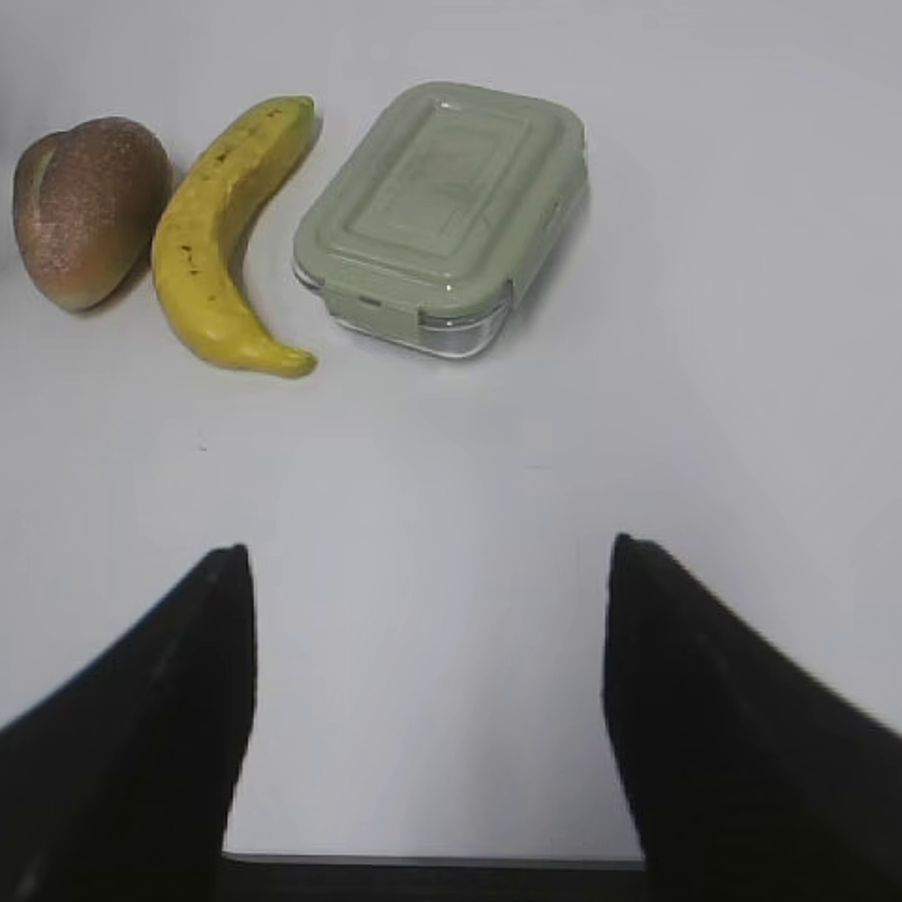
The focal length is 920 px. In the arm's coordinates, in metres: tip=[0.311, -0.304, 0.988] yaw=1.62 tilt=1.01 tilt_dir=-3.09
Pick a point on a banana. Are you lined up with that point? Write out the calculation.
Banana: pixel (230, 235)
Spot straight below the gripper: (428, 869)
Gap right in the image ≈ -0.097 m
Gap up in the image ≈ 0.295 m
Image right, in the arm's axes = (cos(yaw), sin(yaw)) = (cos(1.62), sin(1.62)) = (-0.049, 0.999)
Image up, in the arm's axes = (-sin(yaw), cos(yaw)) = (-0.999, -0.049)
Move = gap right * image right + gap up * image up = -0.097 * (-0.049, 0.999) + 0.295 * (-0.999, -0.049) = (-0.290, -0.111) m
Target = tip + move = (0.311, -0.304) + (-0.290, -0.111) = (0.021, -0.415) m
Length of the move = sqrt((-0.290)^2 + (-0.111)^2) = 0.311 m
Lined up (within 0.02 m)? 0.311 >= 0.02, so no
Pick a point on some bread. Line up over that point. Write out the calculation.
Bread: pixel (87, 207)
Spot straight below the gripper: (428, 869)
Gap right in the image ≈ -0.159 m
Gap up in the image ≈ 0.288 m
Image right, in the arm's axes = (cos(yaw), sin(yaw)) = (cos(1.62), sin(1.62)) = (-0.049, 0.999)
Image up, in the arm's axes = (-sin(yaw), cos(yaw)) = (-0.999, -0.049)
Move = gap right * image right + gap up * image up = -0.159 * (-0.049, 0.999) + 0.288 * (-0.999, -0.049) = (-0.280, -0.173) m
Target = tip + move = (0.311, -0.304) + (-0.280, -0.173) = (0.031, -0.477) m
Length of the move = sqrt((-0.280)^2 + (-0.173)^2) = 0.329 m
Lined up before moving (within 0.02 m)? 0.329 >= 0.02, so no
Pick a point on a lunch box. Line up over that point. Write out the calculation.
Lunch box: pixel (444, 211)
Spot straight below the gripper: (428, 869)
Gap right in the image ≈ 0.012 m
Gap up in the image ≈ 0.258 m
Image right, in the arm's axes = (cos(yaw), sin(yaw)) = (cos(1.62), sin(1.62)) = (-0.049, 0.999)
Image up, in the arm's axes = (-sin(yaw), cos(yaw)) = (-0.999, -0.049)
Move = gap right * image right + gap up * image up = 0.012 * (-0.049, 0.999) + 0.258 * (-0.999, -0.049) = (-0.258, -0.001) m
Target = tip + move = (0.311, -0.304) + (-0.258, -0.001) = (0.053, -0.305) m
Length of the move = sqrt((-0.258)^2 + (-0.001)^2) = 0.258 m
Lined up before moving (within 0.02 m)? 0.258 >= 0.02, so no
